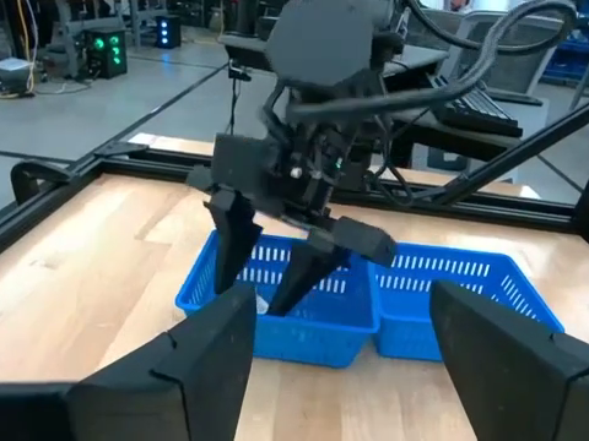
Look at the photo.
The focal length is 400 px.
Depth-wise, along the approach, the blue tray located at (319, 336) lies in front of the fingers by 14.9 cm.
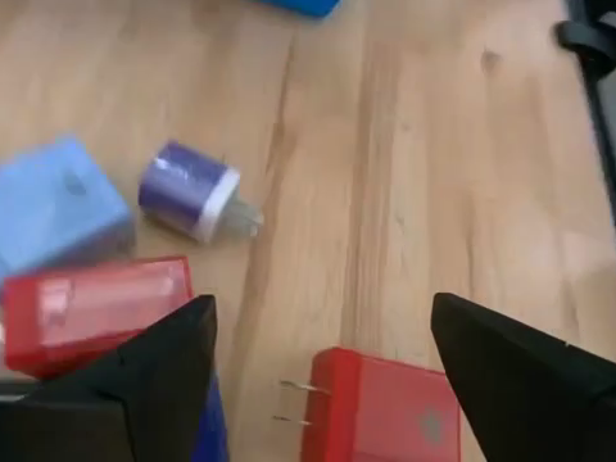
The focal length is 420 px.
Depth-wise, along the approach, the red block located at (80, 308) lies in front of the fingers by 1.1 cm.
